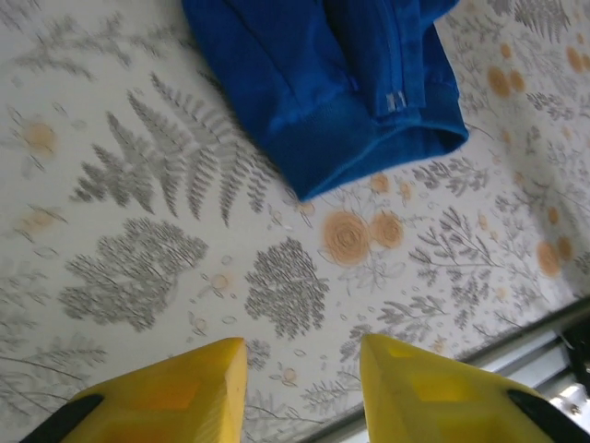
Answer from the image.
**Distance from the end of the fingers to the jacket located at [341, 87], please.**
17.9 centimeters.

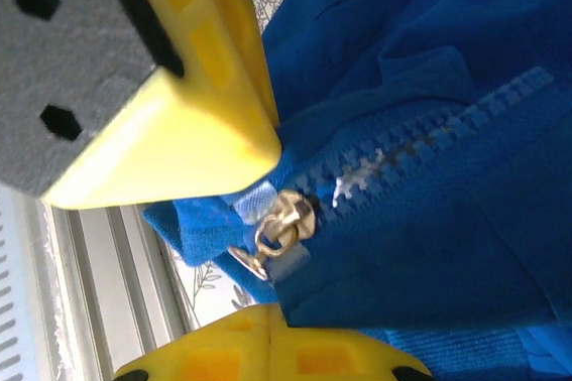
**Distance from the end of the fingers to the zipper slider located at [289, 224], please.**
2.8 centimeters.

